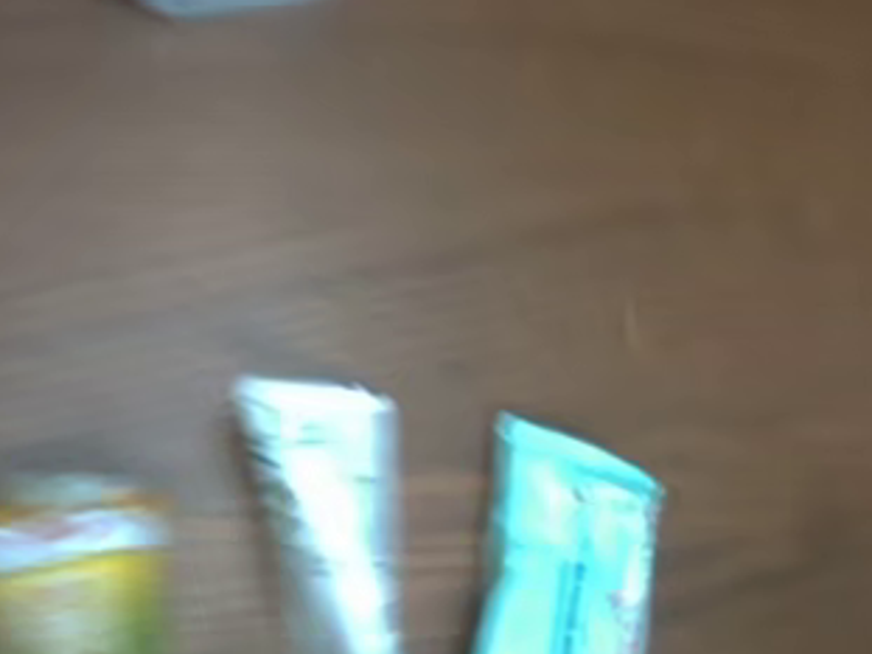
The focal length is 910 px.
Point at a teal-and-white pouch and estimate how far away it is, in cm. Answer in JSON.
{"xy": [576, 509], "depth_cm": 39.8}
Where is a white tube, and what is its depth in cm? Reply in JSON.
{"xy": [321, 425], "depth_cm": 35.3}
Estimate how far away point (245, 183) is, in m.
0.395
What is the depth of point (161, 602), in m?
0.357
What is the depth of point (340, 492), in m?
0.341
